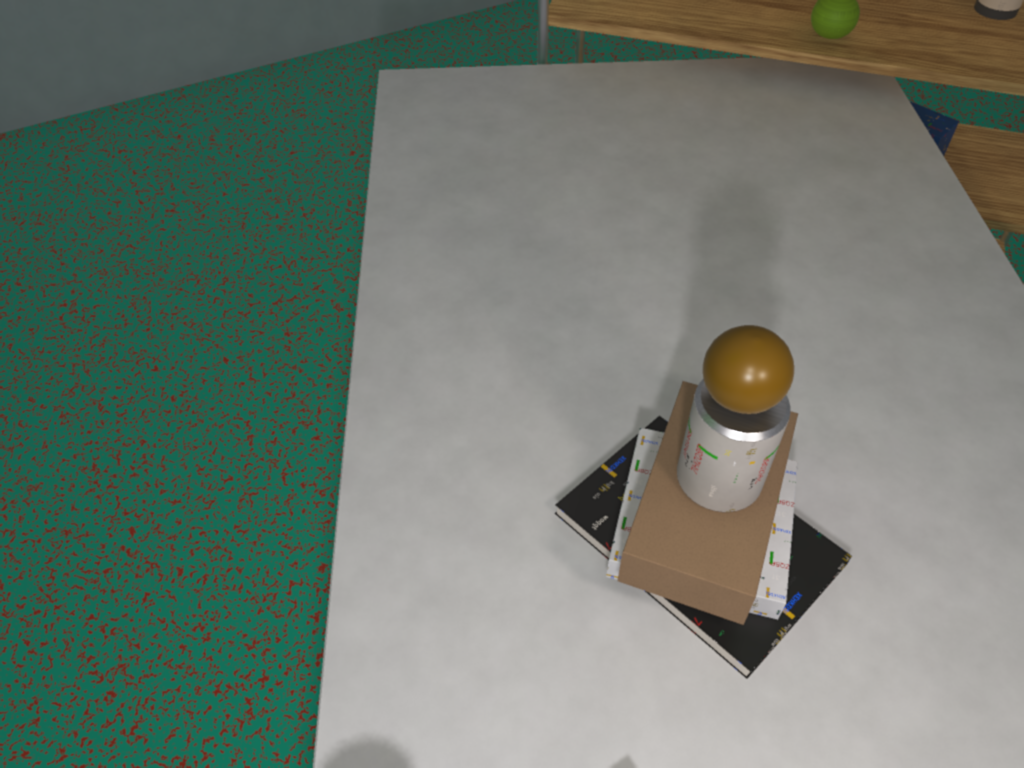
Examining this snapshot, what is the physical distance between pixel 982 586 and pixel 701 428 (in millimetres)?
349

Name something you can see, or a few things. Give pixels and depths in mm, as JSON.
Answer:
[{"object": "can", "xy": [728, 452], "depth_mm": 668}]

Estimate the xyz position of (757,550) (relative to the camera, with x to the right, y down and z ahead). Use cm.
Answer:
(20.2, 13.7, 71.1)

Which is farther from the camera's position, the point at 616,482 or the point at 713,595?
the point at 616,482

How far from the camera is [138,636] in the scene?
1479 mm

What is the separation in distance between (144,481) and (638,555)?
50.22 inches

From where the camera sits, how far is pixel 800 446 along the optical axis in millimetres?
903

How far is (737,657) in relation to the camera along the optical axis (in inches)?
29.13

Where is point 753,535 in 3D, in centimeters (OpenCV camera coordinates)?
(20.2, 12.6, 72.0)

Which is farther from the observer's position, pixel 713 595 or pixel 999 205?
pixel 999 205

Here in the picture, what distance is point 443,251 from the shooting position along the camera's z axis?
1105mm

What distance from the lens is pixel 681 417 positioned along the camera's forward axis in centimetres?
80.1

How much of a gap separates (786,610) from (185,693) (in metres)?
1.06

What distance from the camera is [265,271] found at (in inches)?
81.48

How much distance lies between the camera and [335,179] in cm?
230.0

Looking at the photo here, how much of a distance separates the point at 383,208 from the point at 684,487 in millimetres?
622

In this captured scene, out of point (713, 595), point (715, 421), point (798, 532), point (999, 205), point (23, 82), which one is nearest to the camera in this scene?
point (715, 421)

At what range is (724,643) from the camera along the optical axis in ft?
2.45
